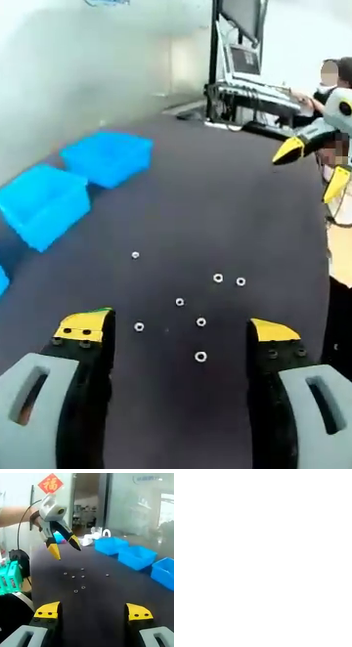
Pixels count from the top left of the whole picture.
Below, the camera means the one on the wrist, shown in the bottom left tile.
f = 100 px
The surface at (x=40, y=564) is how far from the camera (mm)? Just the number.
377
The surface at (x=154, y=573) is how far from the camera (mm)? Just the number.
294
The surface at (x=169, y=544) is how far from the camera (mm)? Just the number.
484
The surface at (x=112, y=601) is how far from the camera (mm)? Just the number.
224
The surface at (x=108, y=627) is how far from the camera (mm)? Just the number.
162
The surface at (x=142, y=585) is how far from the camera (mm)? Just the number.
271
